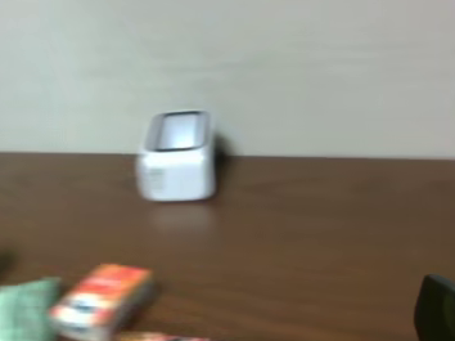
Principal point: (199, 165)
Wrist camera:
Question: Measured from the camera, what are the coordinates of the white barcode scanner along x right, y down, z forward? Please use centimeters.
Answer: (-2.9, -0.6, 51.2)

